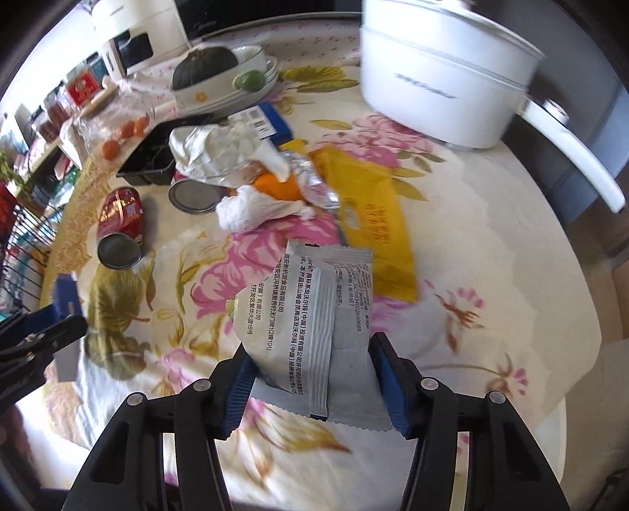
What's the as-the-crow-flies distance from point (209, 423) to point (360, 355)? (in inches) Leave out the unit.
2.5
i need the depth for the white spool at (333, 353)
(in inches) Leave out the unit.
white spool not found
Is the floral tablecloth at (491, 275) out past 10 inches from the camera?
no
Find a grey snack wrapper. Give the pixel, then the depth in inches.
(315, 330), 3.8 inches
